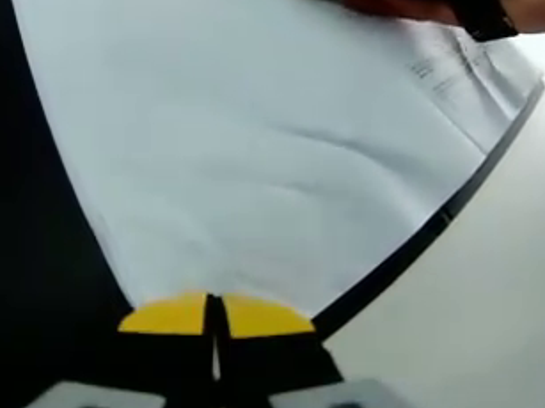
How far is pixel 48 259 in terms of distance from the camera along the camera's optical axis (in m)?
0.120

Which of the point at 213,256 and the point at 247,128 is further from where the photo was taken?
the point at 247,128

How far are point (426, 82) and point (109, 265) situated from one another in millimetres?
202

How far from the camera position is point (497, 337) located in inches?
5.87

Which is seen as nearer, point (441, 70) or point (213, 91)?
point (213, 91)

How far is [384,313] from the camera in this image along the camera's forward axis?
0.145 m

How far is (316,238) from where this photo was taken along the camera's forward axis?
0.148 meters

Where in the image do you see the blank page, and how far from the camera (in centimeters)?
(228, 123), 16.6 centimeters

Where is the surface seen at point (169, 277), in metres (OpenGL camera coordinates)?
(-0.035, -0.027, -0.128)

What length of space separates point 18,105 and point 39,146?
0.031 m

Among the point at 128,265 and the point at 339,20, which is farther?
the point at 339,20

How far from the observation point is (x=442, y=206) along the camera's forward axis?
17.3 centimetres

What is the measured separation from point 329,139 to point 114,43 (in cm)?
12.6

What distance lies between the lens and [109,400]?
0.062 meters

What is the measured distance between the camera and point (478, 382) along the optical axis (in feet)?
0.449

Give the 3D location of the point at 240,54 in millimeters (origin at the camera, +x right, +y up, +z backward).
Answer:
(-16, 81, -190)

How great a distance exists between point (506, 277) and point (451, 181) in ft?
0.202

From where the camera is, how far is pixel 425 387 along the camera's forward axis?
132 millimetres
